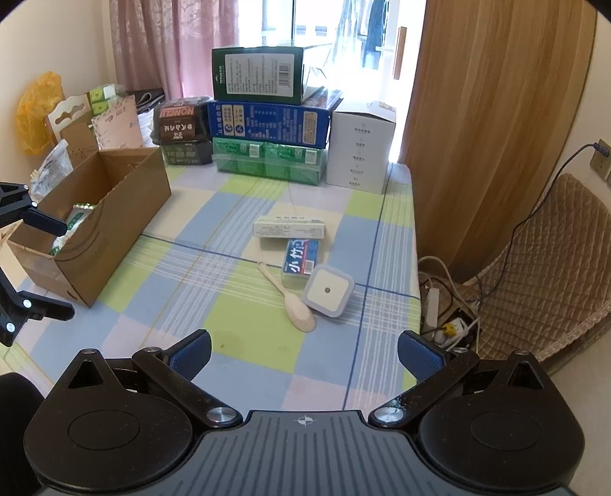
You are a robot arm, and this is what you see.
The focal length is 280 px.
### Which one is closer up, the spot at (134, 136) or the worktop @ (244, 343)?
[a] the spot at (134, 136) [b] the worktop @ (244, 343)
b

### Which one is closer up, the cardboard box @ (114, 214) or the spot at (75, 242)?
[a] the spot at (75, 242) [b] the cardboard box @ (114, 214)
a

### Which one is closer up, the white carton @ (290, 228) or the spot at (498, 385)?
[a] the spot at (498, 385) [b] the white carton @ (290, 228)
a

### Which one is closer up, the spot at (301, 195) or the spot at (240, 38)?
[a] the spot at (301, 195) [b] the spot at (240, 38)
a

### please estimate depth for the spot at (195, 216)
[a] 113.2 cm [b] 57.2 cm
b

